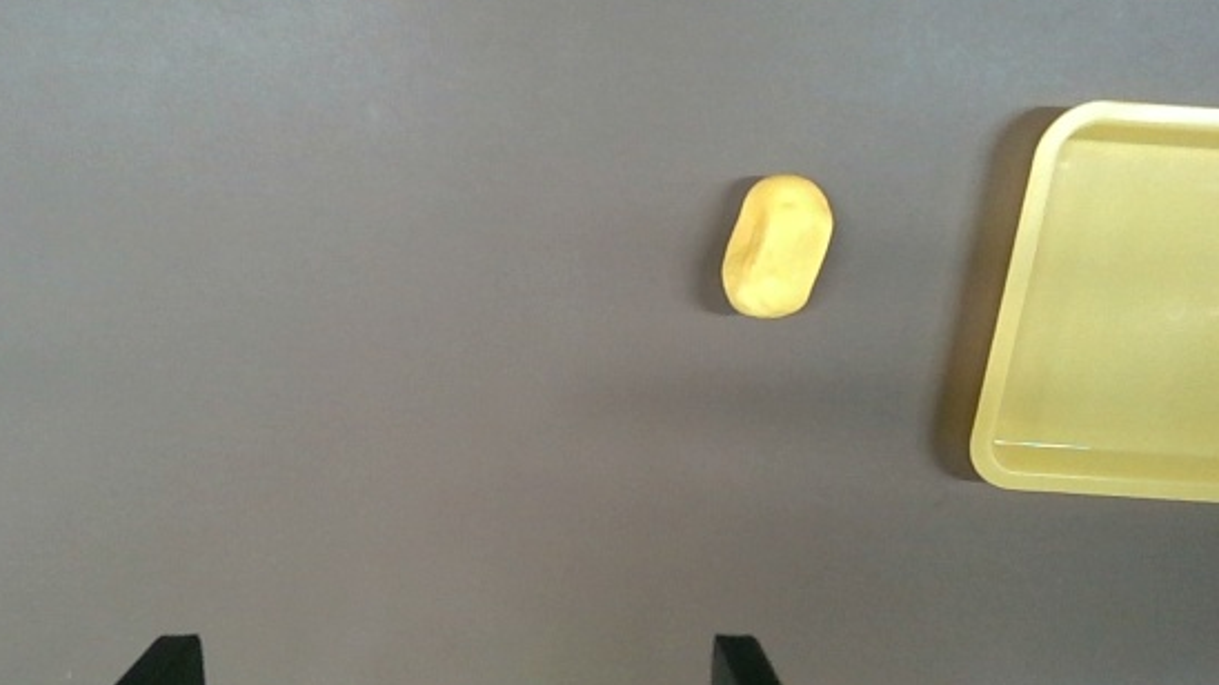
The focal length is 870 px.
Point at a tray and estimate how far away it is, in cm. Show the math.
Position in the image: (1097, 403)
Edge pixels: (1094, 103), (1094, 492)
Span in pixels = 492 − 103 = 389 px
Real span ≈ 26.7 cm
Distance from the camera = focal length × real span ÷ span in pixels = 870 × 26.7 ÷ 389 = 59.7 cm
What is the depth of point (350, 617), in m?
0.667
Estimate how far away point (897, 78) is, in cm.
55.2
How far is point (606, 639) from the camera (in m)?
0.668
